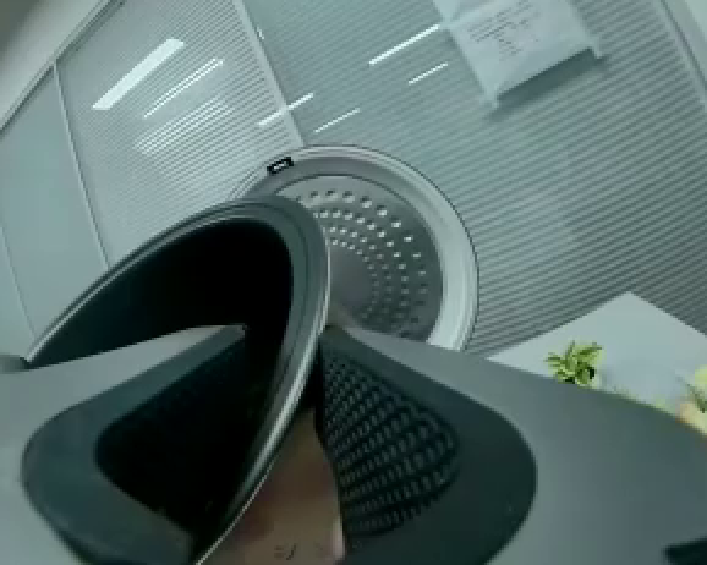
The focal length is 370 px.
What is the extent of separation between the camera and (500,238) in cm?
97.7

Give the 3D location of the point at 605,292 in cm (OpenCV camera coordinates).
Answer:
(66.2, 6.4, 95.0)

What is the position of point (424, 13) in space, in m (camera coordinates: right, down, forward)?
(0.222, -0.692, 0.815)

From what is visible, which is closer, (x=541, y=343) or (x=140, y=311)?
(x=140, y=311)

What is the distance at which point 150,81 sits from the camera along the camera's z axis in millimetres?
1114

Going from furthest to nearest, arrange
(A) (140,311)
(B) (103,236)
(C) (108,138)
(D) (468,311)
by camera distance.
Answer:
(B) (103,236), (C) (108,138), (D) (468,311), (A) (140,311)

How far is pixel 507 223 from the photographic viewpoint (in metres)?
0.96

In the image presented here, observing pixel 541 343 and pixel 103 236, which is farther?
pixel 103 236

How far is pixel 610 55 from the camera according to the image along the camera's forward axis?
2.444ft

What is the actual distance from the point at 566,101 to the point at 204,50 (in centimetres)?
113.5

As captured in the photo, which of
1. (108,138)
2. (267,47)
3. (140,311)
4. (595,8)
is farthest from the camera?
(108,138)

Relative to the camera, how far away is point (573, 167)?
2.851 feet

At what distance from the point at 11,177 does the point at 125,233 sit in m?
1.17

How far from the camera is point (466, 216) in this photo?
0.98 m

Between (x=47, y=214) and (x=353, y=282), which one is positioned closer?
(x=353, y=282)

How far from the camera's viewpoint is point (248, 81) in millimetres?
1003

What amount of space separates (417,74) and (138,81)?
107.8 centimetres

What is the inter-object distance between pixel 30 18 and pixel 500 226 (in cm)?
250.3

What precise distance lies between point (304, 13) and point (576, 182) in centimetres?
89.9

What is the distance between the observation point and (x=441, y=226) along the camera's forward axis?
1.109 ft

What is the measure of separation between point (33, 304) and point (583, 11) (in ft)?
9.45

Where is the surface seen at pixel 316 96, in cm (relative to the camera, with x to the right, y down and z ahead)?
(-9.5, -52.9, 97.0)

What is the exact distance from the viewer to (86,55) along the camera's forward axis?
1.17 m
